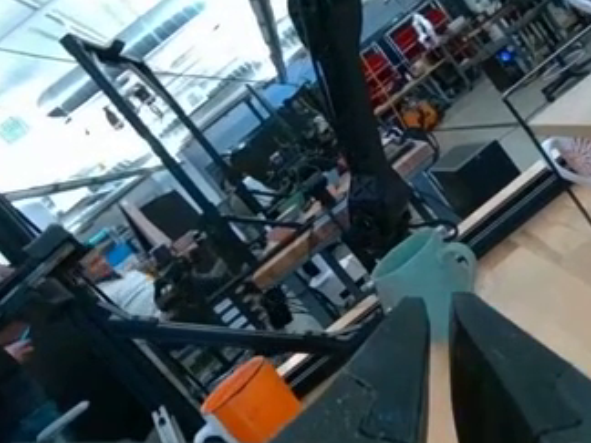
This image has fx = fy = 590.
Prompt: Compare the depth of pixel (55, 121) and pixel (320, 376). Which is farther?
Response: pixel (55, 121)

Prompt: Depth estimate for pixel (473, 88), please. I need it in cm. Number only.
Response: 505

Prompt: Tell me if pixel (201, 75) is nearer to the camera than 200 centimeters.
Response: no

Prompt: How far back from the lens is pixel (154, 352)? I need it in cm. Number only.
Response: 80

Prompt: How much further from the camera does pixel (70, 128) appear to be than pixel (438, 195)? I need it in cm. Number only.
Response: 238

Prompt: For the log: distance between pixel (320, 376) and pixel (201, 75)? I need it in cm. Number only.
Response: 423

